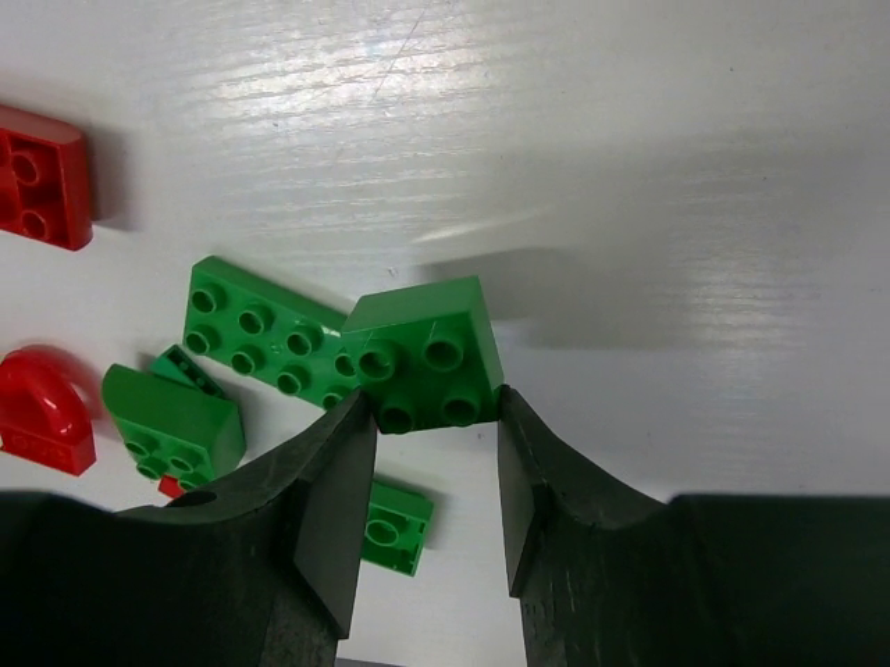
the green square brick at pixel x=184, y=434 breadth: 5 centimetres
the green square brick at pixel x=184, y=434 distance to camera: 18 centimetres
